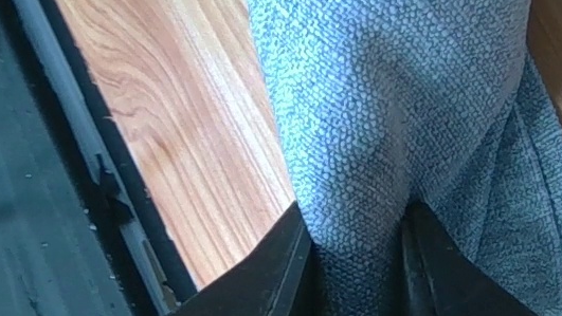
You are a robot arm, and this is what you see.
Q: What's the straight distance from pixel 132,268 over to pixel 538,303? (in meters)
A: Around 0.170 m
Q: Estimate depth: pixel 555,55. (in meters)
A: Around 0.130 m
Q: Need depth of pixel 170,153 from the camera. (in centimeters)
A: Around 22.6 cm
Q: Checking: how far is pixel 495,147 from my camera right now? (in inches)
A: Around 5.3 in
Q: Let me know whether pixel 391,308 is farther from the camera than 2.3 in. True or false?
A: True
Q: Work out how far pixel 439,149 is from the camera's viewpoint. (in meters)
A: Around 0.126 m
